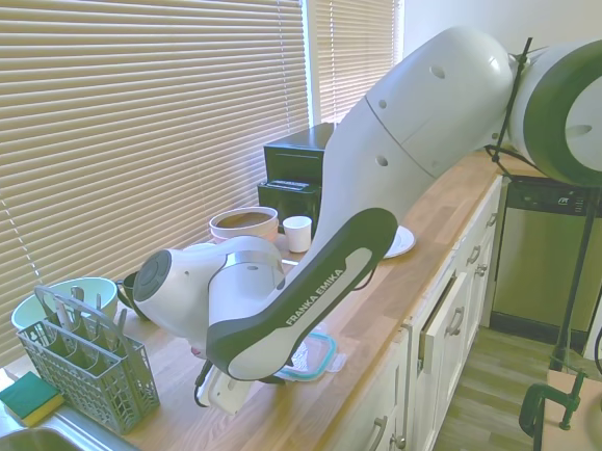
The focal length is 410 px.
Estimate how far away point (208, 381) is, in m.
0.581
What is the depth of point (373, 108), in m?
0.388
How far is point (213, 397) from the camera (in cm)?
57.5
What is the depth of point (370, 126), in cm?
36.4
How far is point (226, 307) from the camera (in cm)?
44.7
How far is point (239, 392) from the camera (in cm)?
61.8
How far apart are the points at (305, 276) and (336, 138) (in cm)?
13.6
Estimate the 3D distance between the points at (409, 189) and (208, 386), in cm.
39.6
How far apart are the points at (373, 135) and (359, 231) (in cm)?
8.5
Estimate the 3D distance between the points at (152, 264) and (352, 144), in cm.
28.3
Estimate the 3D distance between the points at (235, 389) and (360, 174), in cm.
39.9
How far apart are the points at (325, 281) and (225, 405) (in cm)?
31.7
